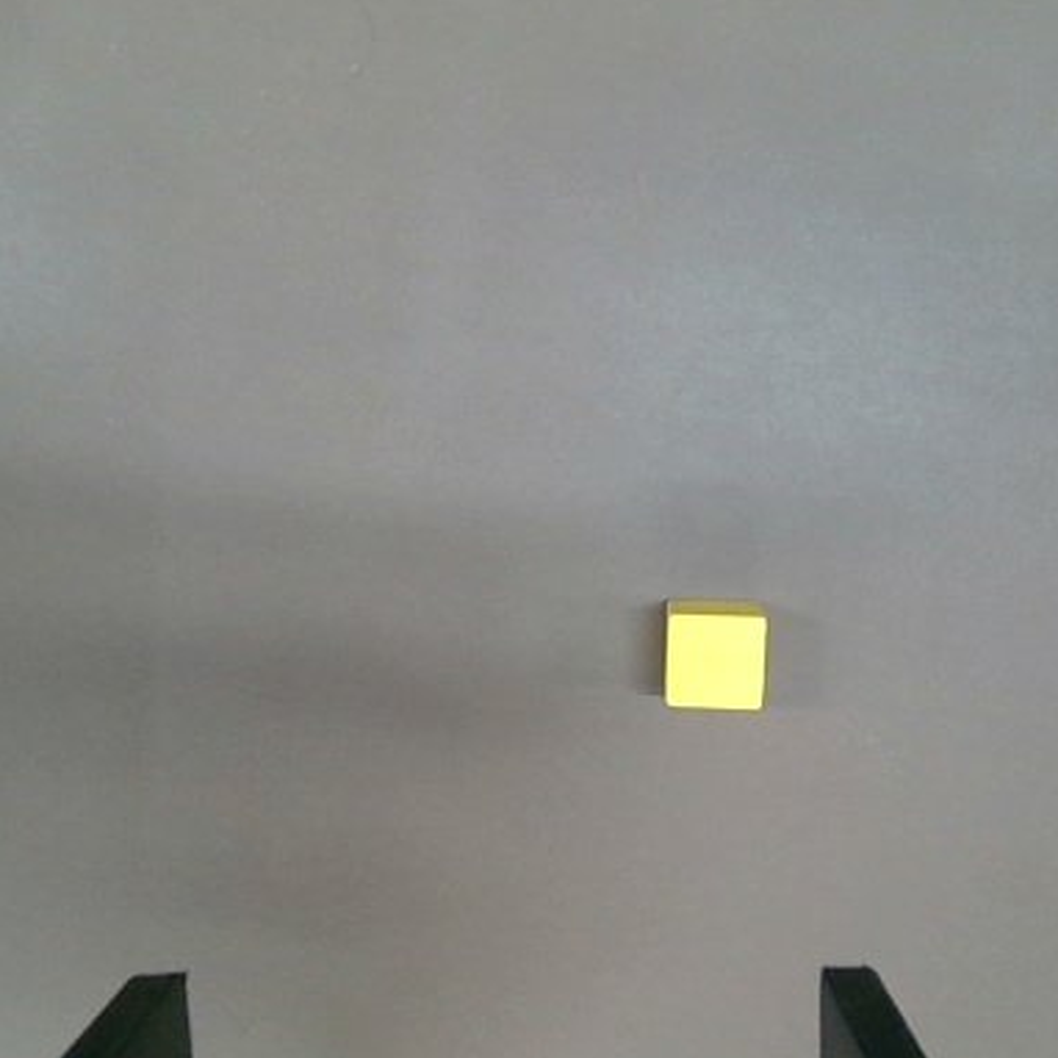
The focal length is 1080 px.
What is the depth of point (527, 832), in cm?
62.1
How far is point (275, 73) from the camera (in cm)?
55.6
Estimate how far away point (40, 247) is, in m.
0.578
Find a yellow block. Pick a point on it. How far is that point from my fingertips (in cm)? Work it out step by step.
Where the fingertips would meet: pixel (506, 990), depth: about 16.4 cm
Yellow block: pixel (715, 657), depth: about 55.3 cm
Forward = object depth - fingertip depth = 55.3 - 16.4 = 38.9 cm
Right of the fingertips: about 8.2 cm
Down from the fingertips: about -3.0 cm
Distance = sqrt(forward^2 + right^2 + down^2) = sqrt(38.9^2 + 8.2^2 + (-3.0)^2) = 39.9 cm
